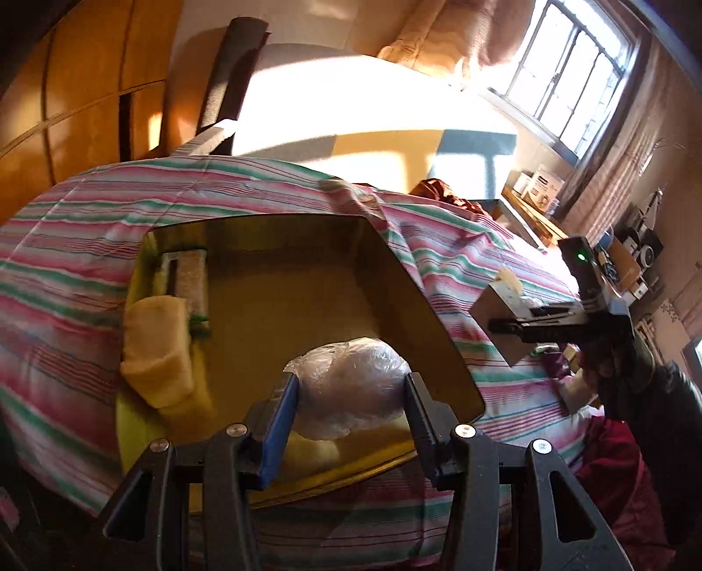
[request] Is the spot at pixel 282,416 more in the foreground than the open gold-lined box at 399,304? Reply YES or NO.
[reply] YES
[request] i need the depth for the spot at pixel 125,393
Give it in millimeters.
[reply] 134 mm
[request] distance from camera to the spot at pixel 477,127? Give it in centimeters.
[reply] 81.7 cm
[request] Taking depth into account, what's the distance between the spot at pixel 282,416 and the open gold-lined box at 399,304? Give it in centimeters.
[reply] 23.3 cm
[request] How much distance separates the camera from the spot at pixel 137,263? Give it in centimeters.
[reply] 19.9 cm
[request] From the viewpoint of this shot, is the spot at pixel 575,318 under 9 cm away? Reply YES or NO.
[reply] NO
